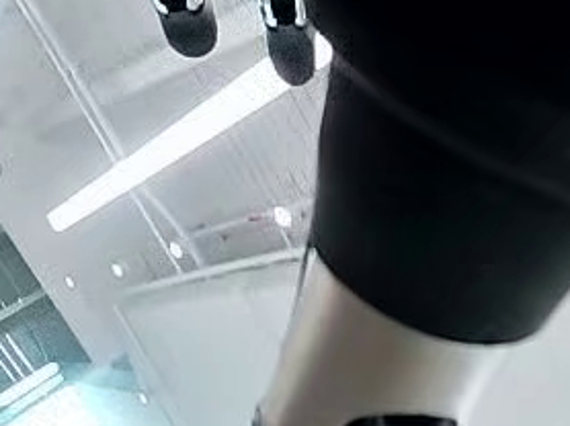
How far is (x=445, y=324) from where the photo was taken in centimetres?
7.7

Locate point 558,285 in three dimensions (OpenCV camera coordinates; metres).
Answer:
(0.035, 0.009, 0.081)

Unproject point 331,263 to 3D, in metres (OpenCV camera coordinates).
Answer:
(0.006, 0.007, 0.084)

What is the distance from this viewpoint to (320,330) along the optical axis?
0.088 m

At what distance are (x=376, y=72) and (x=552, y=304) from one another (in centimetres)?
4.3

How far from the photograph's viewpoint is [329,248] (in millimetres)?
84

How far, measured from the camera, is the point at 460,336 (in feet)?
0.259

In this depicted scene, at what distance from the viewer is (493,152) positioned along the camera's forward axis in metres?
0.061

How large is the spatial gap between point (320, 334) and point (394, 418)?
0.016 m

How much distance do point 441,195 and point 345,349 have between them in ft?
0.089

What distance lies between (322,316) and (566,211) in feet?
0.115

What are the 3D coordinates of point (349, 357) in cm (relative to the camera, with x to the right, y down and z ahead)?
(0.9, 1.9, 8.5)

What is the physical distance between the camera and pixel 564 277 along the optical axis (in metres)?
0.080

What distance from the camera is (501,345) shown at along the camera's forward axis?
0.288ft

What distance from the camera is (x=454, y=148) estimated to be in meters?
0.064

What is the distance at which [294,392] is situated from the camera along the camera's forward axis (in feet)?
0.312
